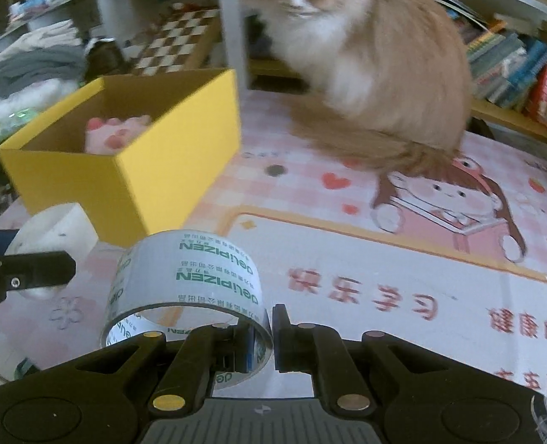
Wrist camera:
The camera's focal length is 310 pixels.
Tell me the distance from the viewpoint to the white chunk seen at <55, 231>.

14.4 cm

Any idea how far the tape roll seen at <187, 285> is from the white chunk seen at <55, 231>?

9.9 cm

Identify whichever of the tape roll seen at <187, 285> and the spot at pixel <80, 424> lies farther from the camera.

the tape roll seen at <187, 285>

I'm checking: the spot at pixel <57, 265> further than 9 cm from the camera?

yes

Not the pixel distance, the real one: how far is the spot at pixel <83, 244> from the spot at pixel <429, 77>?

40.1 cm

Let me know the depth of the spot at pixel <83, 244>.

15.9 cm

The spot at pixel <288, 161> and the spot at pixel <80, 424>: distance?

38.7 cm

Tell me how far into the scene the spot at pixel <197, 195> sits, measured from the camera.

34.5 cm

